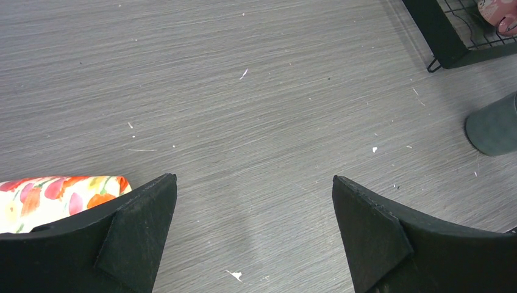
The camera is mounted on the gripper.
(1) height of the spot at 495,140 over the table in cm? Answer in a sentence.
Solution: Its height is 3.8 cm.
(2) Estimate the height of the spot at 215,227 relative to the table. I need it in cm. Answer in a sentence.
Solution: It's 0.0 cm up.
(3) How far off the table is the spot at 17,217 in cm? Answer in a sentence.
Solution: Its height is 4.3 cm.
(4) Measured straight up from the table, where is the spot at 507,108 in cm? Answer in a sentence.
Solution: Its height is 7.6 cm.
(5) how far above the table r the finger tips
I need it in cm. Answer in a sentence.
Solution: The drop is 21.4 cm.
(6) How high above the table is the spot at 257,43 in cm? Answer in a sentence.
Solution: Its height is 0.0 cm.
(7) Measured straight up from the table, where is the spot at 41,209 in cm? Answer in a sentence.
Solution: It's 4.5 cm up.
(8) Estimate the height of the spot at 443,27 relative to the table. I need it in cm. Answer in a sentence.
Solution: Its height is 6.3 cm.
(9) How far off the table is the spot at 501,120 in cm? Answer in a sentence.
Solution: It's 6.3 cm up.
